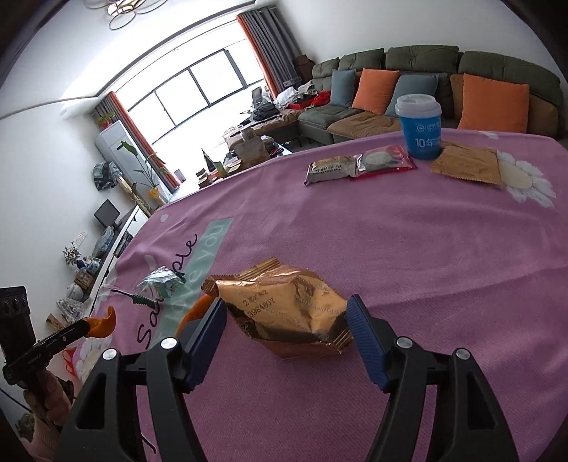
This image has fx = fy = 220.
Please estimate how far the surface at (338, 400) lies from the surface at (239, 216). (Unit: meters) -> 0.243
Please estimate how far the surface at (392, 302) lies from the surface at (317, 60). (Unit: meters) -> 3.504
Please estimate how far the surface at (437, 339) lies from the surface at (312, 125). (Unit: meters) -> 2.024
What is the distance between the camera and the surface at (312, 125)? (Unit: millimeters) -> 1756
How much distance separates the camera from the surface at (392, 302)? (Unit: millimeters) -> 132
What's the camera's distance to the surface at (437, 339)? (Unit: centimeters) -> 10.0
